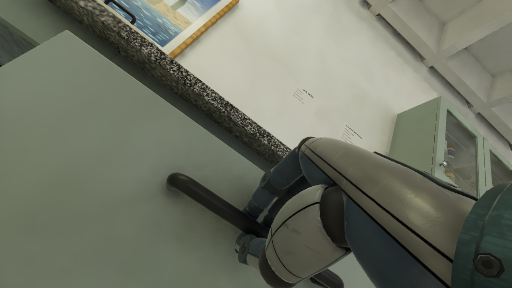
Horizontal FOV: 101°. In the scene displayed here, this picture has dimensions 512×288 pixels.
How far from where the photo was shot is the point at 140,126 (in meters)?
0.18

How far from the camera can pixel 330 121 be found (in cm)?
148.3

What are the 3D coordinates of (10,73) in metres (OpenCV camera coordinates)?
(-0.182, -0.052, 0.157)

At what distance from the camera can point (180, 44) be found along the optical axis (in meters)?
1.15

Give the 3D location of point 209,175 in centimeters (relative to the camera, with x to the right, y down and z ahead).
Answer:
(-4.2, 2.9, 19.3)

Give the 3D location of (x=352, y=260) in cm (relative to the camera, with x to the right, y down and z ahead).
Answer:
(10.4, 12.5, 22.8)

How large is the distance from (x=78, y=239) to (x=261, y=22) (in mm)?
1648

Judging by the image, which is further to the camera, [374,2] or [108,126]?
[374,2]

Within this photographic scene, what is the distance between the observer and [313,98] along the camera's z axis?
1.48 meters

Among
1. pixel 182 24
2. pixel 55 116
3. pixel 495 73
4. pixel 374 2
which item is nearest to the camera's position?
pixel 55 116

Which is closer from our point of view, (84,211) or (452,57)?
(84,211)

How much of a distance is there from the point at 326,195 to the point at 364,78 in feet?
6.65

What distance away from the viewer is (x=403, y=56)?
7.232ft

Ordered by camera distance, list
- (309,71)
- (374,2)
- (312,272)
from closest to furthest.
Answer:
(312,272) < (309,71) < (374,2)

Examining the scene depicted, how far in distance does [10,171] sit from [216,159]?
13.9 centimetres

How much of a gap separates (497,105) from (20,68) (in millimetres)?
3547

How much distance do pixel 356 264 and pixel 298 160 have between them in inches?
6.79

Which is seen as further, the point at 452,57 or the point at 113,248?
the point at 452,57

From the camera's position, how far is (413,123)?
1.61 meters

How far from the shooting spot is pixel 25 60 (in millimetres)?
163

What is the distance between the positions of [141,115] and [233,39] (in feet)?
4.36

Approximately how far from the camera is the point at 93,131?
167 millimetres

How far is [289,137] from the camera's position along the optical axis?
1.30 meters
